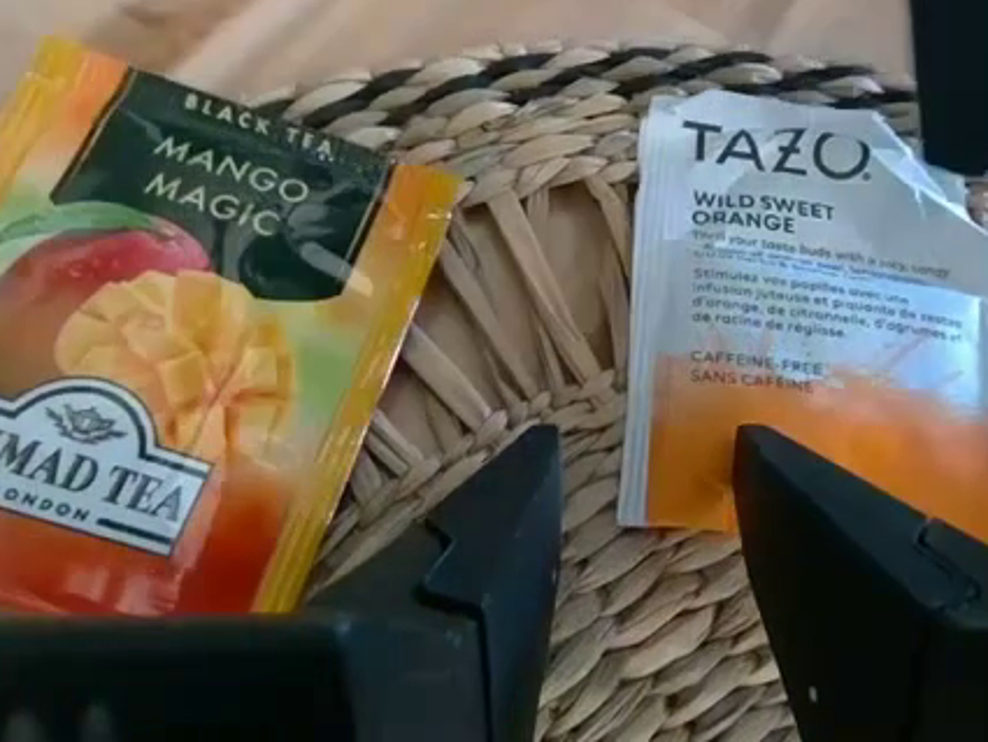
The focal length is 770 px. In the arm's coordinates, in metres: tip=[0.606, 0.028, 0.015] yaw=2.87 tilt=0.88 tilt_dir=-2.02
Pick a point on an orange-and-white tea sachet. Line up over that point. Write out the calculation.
Orange-and-white tea sachet: pixel (831, 347)
Going straight down, the gripper lands at: (663, 459)
Gap right in the image ≈ 0.025 m
Gap up in the image ≈ 0.016 m
Image right, in the arm's axes = (cos(yaw), sin(yaw)) = (cos(2.87), sin(2.87)) = (-0.963, 0.268)
Image up, in the arm's axes = (-sin(yaw), cos(yaw)) = (-0.268, -0.963)
Move = gap right × image right + gap up × image up = 0.025 × (-0.963, 0.268) + 0.016 × (-0.268, -0.963) = (-0.028, -0.009) m
Goal = tip + move = (0.606, 0.028) + (-0.028, -0.009) = (0.578, 0.019) m
Distance to move = √((-0.028)² + (-0.009)²) = 0.029 m
Lined up before the move (within 0.02 m)? 0.029 ≥ 0.02, so no
